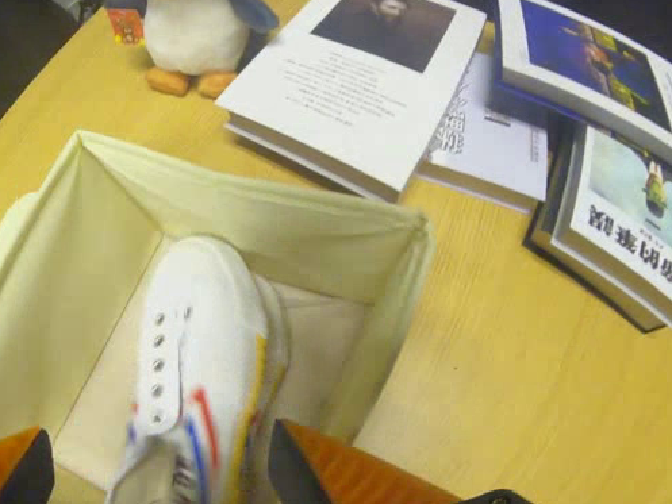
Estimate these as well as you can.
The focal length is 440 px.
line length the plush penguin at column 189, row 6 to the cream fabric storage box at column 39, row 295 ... 31.5 cm
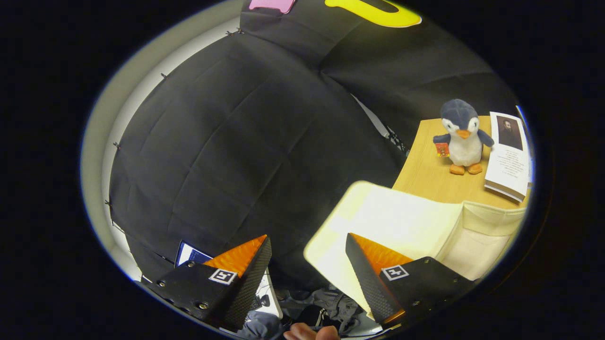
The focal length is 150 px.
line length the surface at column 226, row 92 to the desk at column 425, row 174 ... 96.3 cm
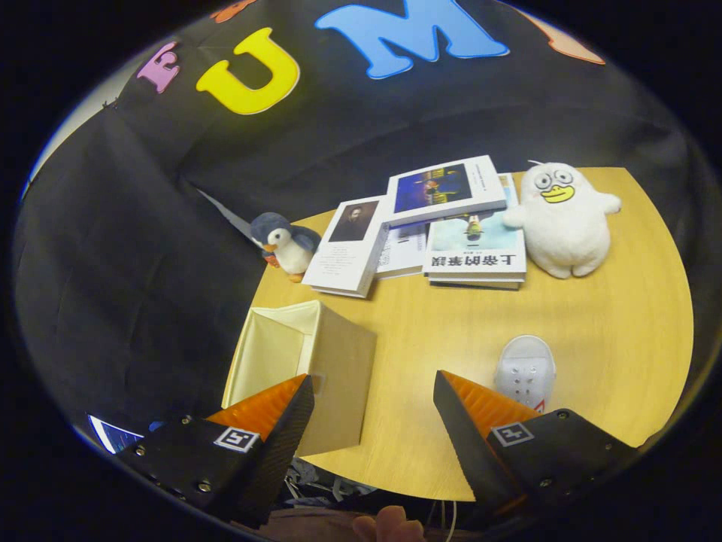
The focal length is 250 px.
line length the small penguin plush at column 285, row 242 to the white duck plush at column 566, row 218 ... 58.7 cm
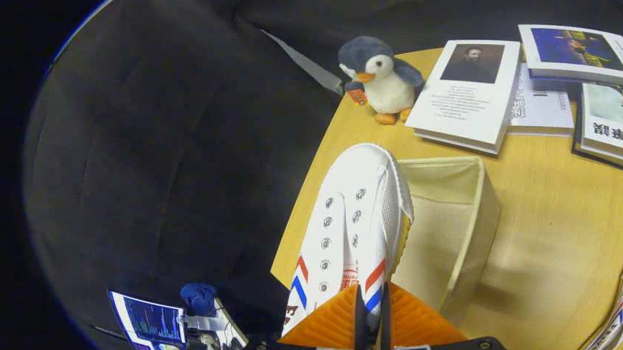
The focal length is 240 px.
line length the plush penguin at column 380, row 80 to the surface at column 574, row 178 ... 40.1 cm
